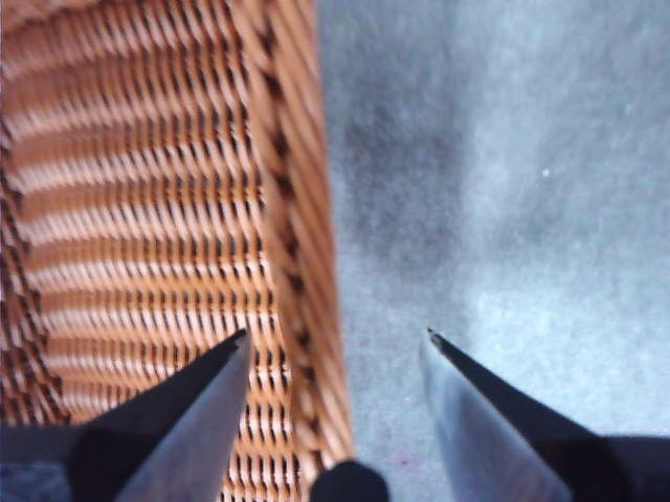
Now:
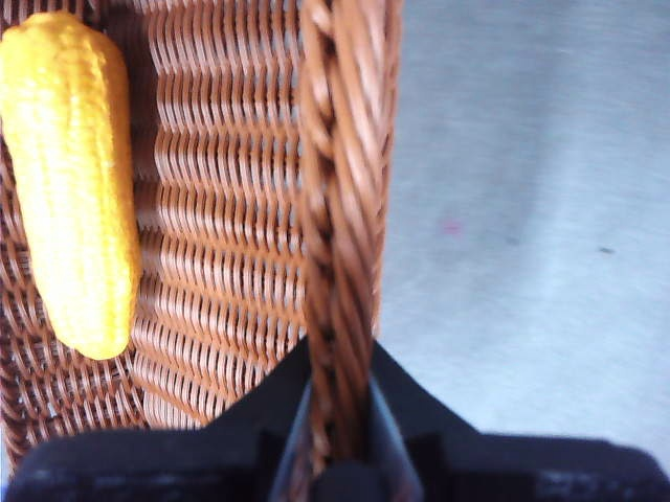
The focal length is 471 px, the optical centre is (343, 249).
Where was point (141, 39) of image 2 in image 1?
out of view
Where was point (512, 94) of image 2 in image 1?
[475, 249]
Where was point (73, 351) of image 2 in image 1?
out of view
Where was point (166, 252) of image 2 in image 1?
out of view
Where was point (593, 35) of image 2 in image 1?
[621, 128]
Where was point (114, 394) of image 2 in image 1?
out of view
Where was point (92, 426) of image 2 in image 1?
out of view
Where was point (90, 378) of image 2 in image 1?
out of view
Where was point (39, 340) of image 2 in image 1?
out of view
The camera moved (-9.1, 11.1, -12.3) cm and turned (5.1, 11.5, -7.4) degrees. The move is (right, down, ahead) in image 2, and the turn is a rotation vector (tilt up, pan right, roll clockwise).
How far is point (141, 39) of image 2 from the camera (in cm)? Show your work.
Match in image 1: out of view, so can't triangulate
Depth by eye ≈ 19.5 cm
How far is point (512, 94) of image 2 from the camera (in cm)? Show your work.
Match in image 1: (475, 249)
Lens distortion: small
Corrected for the turn = (475, 249) rotated by (-5.1, -11.5, 7.4) degrees = (374, 301)
Disparity in y = 301 - 94 = 207 px
Pixels from centre = 301 - 249 = 52 px
Depth = (focal length * move down - pixels from centre * move ahead) / disparity = (471 * 11.1 - 52 * (-12.3)) / 207 = (5228.1 - (-639.6)) / 207 = 5867.7 / 207 = 28.3 cm
